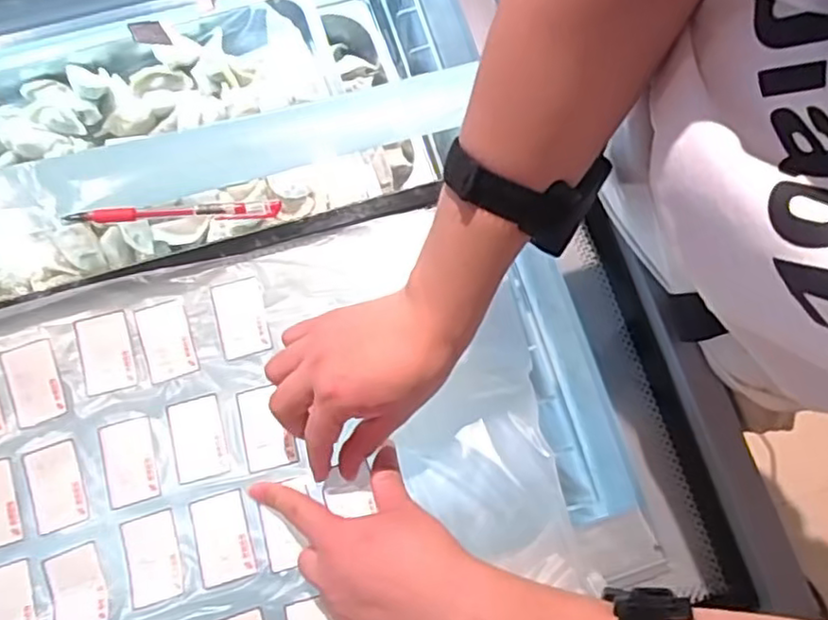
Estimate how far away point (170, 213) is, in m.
0.510
